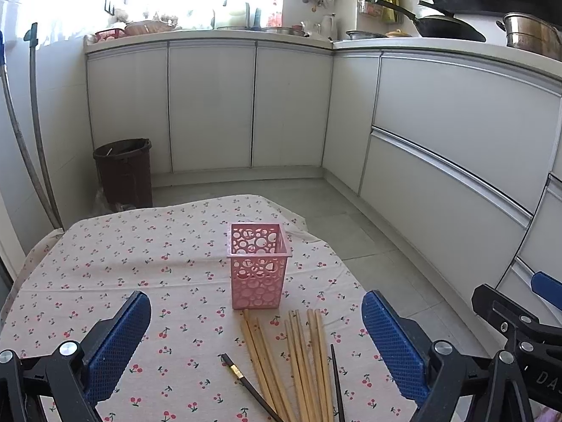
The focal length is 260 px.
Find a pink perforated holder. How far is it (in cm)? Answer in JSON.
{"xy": [259, 264], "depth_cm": 31.6}
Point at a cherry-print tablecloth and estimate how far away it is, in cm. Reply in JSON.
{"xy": [110, 267], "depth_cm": 40.4}
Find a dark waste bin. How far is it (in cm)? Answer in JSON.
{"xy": [125, 172], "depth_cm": 91.3}
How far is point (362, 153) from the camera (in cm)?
104.3
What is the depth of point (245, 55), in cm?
102.9
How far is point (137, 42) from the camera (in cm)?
86.3
